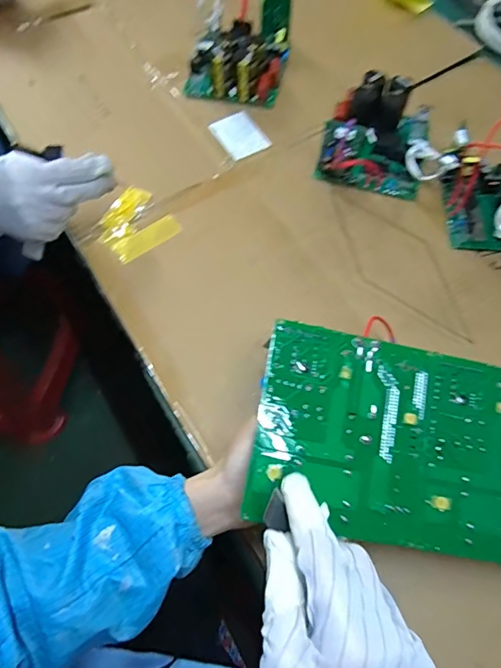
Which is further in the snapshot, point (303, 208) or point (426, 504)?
point (303, 208)

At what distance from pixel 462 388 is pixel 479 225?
238mm

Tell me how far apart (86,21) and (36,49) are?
93 millimetres

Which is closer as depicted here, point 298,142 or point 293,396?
point 293,396

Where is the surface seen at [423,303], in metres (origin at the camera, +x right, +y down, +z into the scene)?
(0.177, -0.031, 0.484)

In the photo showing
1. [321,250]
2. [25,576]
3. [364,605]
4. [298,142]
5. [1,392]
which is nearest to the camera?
[364,605]

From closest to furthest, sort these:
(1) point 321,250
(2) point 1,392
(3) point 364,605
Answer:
(3) point 364,605 < (1) point 321,250 < (2) point 1,392

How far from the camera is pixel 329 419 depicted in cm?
33.0

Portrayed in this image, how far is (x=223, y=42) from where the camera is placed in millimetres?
580

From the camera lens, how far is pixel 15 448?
3.678 ft

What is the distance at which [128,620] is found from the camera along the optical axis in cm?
33.8

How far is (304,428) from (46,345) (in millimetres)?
895

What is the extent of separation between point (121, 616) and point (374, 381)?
0.810 feet

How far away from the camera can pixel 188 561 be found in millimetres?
361

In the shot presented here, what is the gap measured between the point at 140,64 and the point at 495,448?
642 mm

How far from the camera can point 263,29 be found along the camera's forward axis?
652 millimetres

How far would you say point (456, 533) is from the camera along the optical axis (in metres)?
0.326

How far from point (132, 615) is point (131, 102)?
1.911ft

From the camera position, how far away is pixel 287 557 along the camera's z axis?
0.861 ft

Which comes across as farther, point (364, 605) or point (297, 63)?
point (297, 63)

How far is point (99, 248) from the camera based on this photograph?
0.505m

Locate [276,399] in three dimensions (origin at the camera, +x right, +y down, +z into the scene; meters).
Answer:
(0.018, 0.045, 0.326)

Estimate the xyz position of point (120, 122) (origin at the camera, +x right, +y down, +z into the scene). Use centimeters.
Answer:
(-16.6, -27.0, 59.9)
